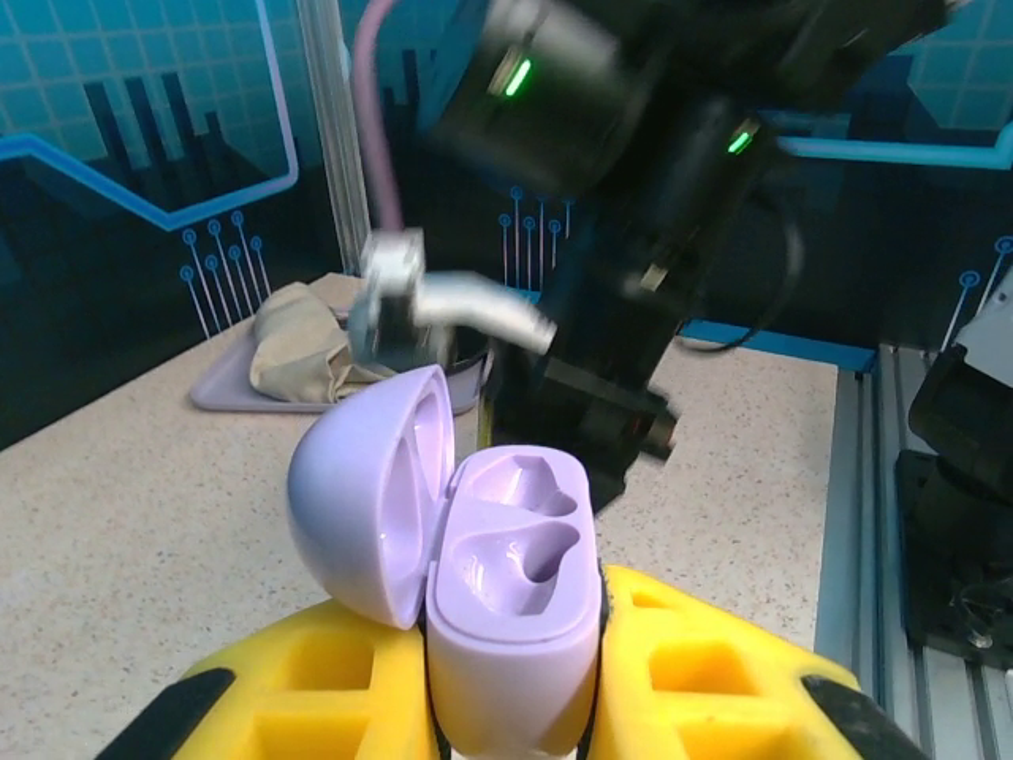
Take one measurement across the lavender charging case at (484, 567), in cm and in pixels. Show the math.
Physical size ≈ 4.4 cm
Endpoints: (348, 400), (593, 699)
Size in the image = sqrt((593 - 348)^2 + (699 - 400)^2) = 387 px
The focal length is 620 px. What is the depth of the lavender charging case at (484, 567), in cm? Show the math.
Distance from the camera = focal length * physical size / size in the image = 620 * 4.4 / 387 = 7.0 cm
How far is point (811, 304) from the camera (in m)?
0.712
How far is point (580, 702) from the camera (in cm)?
6.5
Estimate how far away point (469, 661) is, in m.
0.062
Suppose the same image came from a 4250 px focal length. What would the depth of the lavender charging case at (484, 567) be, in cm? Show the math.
Distance from the camera = focal length * physical size / size in the image = 4250 * 4.4 / 387 = 48.3 cm
